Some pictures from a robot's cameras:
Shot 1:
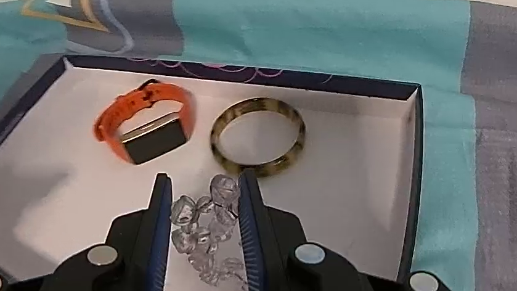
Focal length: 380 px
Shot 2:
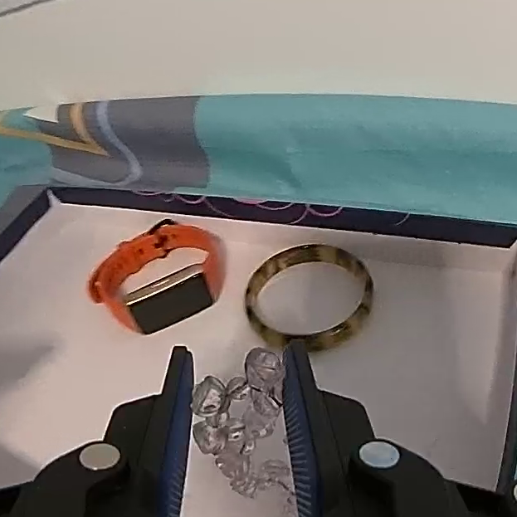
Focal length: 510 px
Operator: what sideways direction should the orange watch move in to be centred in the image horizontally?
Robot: right
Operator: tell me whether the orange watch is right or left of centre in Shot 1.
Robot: left
